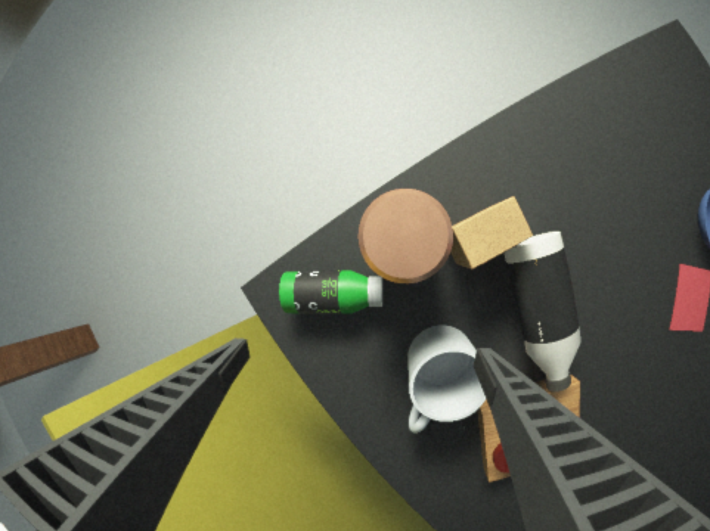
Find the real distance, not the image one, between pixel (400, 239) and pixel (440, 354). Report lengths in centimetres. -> 17.6 cm.
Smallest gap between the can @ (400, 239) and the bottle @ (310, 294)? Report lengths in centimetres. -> 1.1 cm.
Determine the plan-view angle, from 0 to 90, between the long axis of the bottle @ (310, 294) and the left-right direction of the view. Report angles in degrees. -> 2 degrees.
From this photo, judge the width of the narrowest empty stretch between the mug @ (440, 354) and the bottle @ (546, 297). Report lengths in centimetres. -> 5.4 cm.
